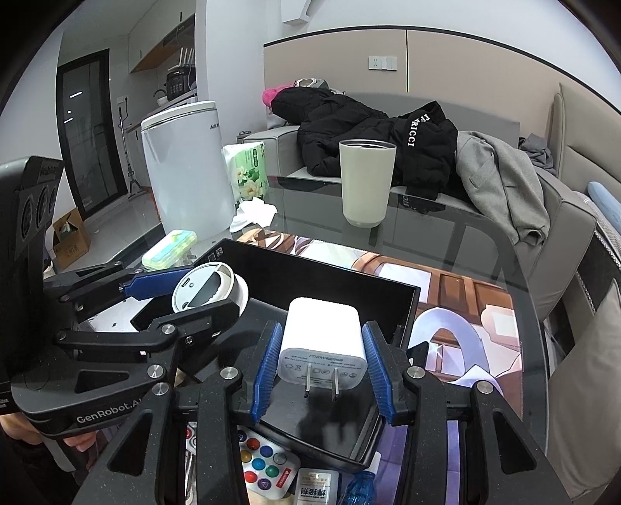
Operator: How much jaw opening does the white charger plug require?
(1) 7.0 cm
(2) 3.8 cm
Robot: 2
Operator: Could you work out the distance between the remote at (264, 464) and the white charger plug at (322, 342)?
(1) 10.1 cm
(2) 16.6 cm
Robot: 1
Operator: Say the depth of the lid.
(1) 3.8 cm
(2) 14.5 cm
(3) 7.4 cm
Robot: 2
